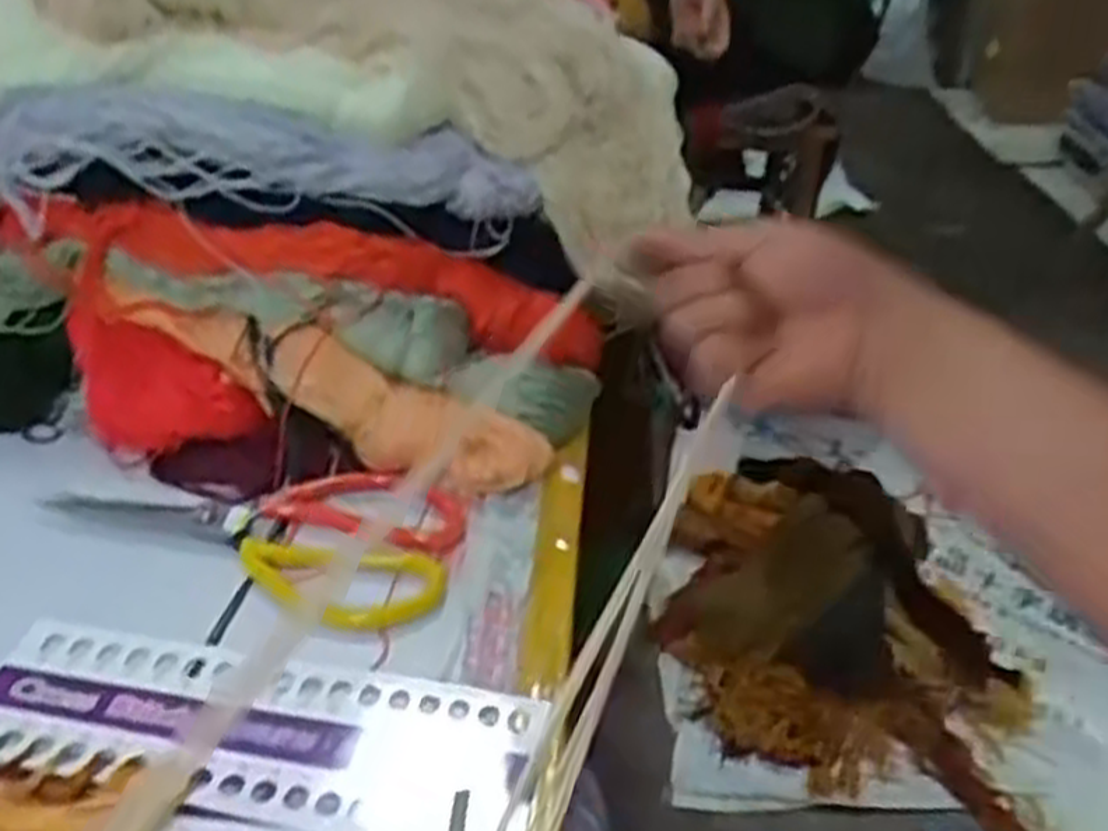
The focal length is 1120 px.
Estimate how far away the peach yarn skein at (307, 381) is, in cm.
63.2
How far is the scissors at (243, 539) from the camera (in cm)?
57.2
